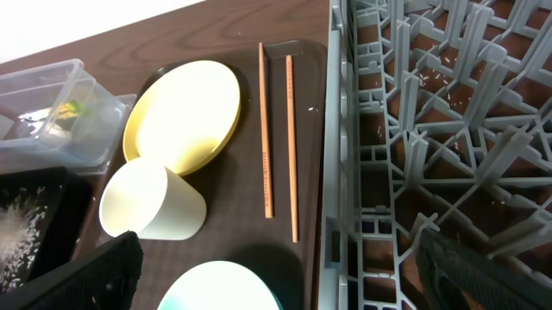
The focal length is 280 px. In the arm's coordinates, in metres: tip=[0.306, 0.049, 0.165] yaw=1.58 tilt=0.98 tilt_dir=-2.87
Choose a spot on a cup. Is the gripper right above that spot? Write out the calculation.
Cup: pixel (152, 205)
Going straight down, the gripper lands at: (322, 276)
Error right in the picture ≈ -0.152 m
Error up in the picture ≈ 0.063 m
Picture right, in the arm's axes = (cos(yaw), sin(yaw)) = (cos(1.58), sin(1.58)) = (-0.009, 1.000)
Picture up, in the arm's axes = (-sin(yaw), cos(yaw)) = (-1.000, -0.009)
Move = error right × picture right + error up × picture up = -0.152 × (-0.009, 1.000) + 0.063 × (-1.000, -0.009) = (-0.062, -0.153) m
Goal = tip + move = (0.306, 0.049) + (-0.062, -0.153) = (0.244, -0.104) m
Distance to move = √((-0.062)² + (-0.153)²) = 0.165 m
Lined up (within 0.02 m)? 0.165 ≥ 0.02, so no
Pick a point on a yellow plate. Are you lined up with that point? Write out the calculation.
Yellow plate: pixel (183, 120)
Going straight down, the gripper lands at: (322, 276)
Error right in the picture ≈ -0.201 m
Error up in the picture ≈ 0.214 m
Picture right, in the arm's axes = (cos(yaw), sin(yaw)) = (cos(1.58), sin(1.58)) = (-0.009, 1.000)
Picture up, in the arm's axes = (-sin(yaw), cos(yaw)) = (-1.000, -0.009)
Move = error right × picture right + error up × picture up = -0.201 × (-0.009, 1.000) + 0.214 × (-1.000, -0.009) = (-0.212, -0.203) m
Goal = tip + move = (0.306, 0.049) + (-0.212, -0.203) = (0.094, -0.154) m
Distance to move = √((-0.212)² + (-0.203)²) = 0.294 m
Lined up (within 0.02 m)? 0.294 ≥ 0.02, so no
